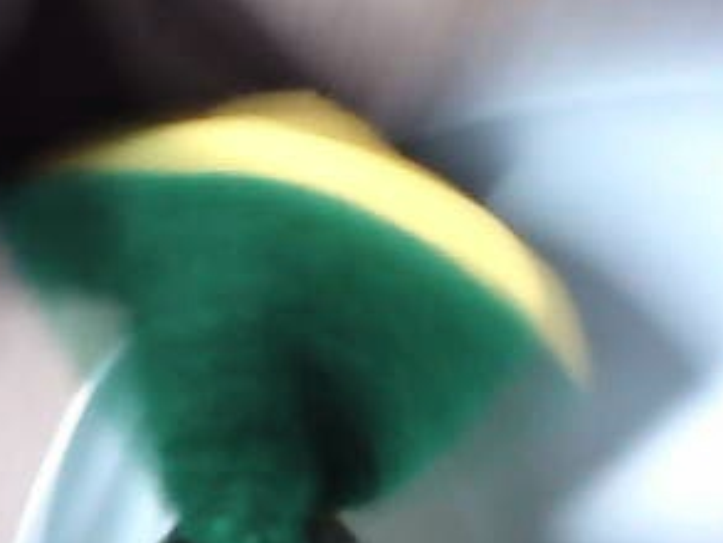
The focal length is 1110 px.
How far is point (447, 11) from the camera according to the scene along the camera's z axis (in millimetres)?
352

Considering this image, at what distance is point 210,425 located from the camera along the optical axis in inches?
5.30

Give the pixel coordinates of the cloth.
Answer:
(275, 302)

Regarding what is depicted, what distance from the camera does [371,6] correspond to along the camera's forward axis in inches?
14.23

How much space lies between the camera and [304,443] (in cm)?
13.8

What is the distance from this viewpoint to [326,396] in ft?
0.514

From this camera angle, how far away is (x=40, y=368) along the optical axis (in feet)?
1.123

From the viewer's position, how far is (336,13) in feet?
1.195
